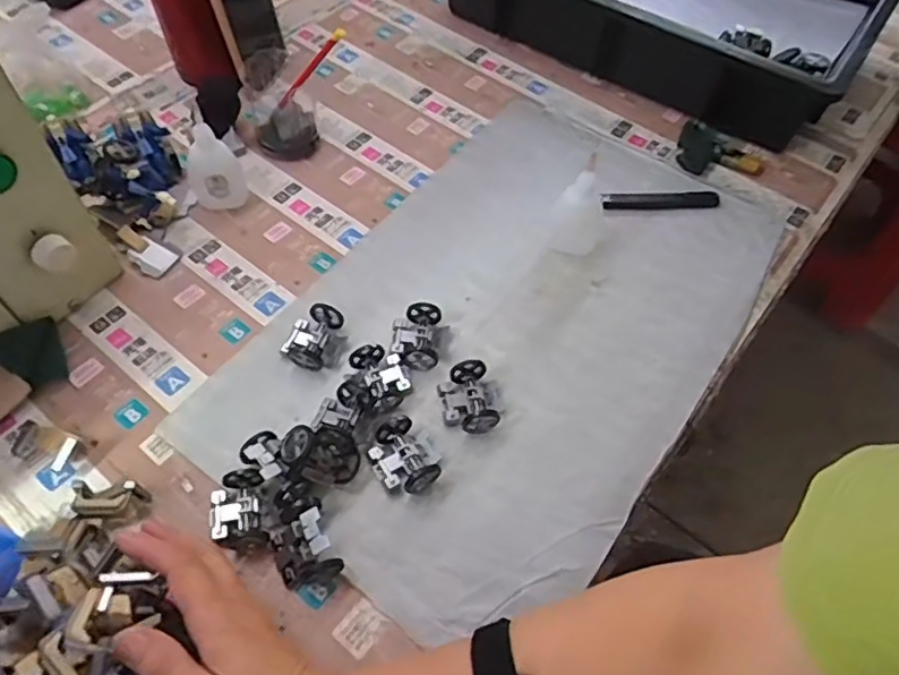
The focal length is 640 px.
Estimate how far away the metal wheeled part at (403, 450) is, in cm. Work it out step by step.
Endpoints: (379, 425), (424, 491)
True size ≈ 5.5 cm
Size in pixels = √((424 - 379)² + (491 - 425)²) = 80 px
Distance from the camera = focal length × true size / size in pixels = 640 × 5.5 / 80 = 44.0 cm
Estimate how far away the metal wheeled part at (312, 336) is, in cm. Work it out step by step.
Endpoints: (333, 306), (301, 367)
True size ≈ 5.3 cm
Size in pixels = √((333 - 301)² + (367 - 306)²) = 69 px
Distance from the camera = focal length × true size / size in pixels = 640 × 5.3 / 69 = 49.2 cm
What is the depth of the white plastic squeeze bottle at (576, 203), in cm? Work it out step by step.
Endpoints: (591, 153), (584, 255)
True size ≈ 8.7 cm
Size in pixels = √((591 - 584)² + (255 - 153)²) = 102 px
Distance from the camera = focal length × true size / size in pixels = 640 × 8.7 / 102 = 54.6 cm
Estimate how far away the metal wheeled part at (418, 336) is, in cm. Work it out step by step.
Endpoints: (419, 301), (419, 370)
True size ≈ 5.4 cm
Size in pixels = 370 - 301 = 69 px
Distance from the camera = focal length × true size / size in pixels = 640 × 5.4 / 69 = 50.1 cm
